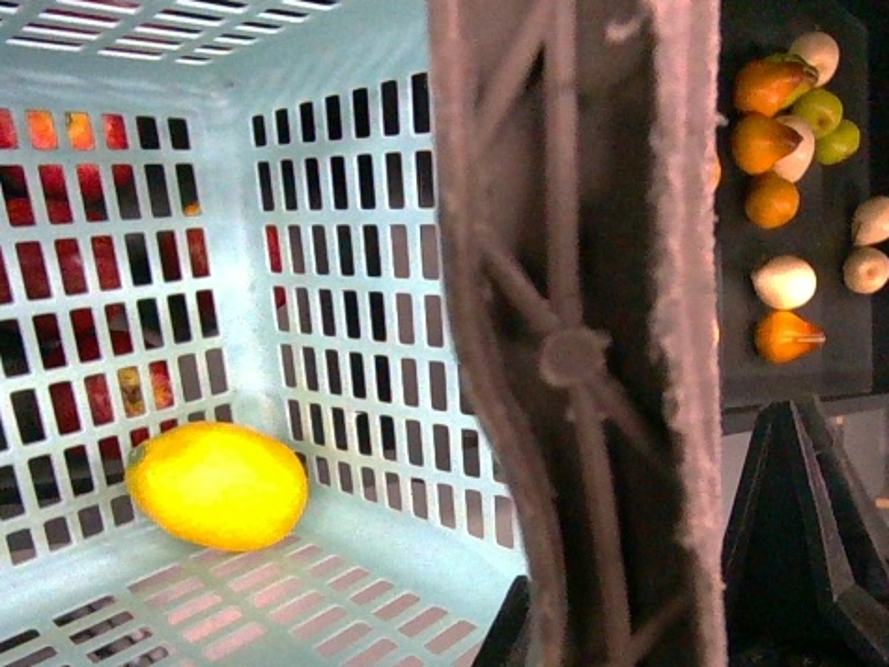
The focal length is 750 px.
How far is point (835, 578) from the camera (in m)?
0.204
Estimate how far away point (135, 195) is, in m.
0.308
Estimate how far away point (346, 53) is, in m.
0.275
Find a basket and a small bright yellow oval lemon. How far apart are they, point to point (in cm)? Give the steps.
Basket: pixel (176, 172), depth ≈ 31.6 cm
Small bright yellow oval lemon: pixel (221, 486), depth ≈ 32.1 cm
Gap in the image plane ≈ 13.5 cm
Depth gap = 32.1 − 31.6 = 0.5 cm
Total distance = √(gap in the image plane² + depth gap²) = √(13.5² + 0.5²) = 13.5 cm
